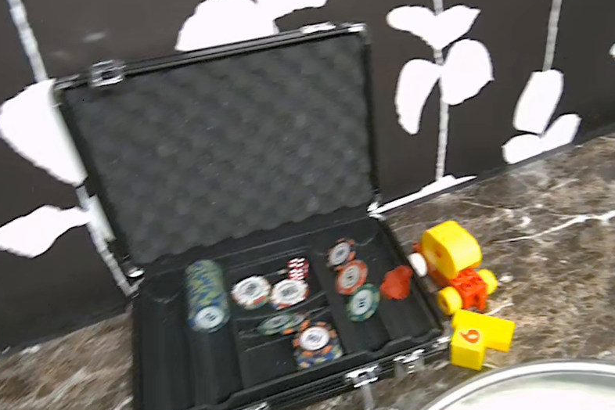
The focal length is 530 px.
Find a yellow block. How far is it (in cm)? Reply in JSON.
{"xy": [498, 328], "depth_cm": 52.6}
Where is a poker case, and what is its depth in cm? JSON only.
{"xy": [221, 139], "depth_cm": 54.3}
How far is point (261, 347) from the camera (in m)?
0.535
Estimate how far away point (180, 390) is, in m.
0.490
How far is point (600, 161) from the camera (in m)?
0.767
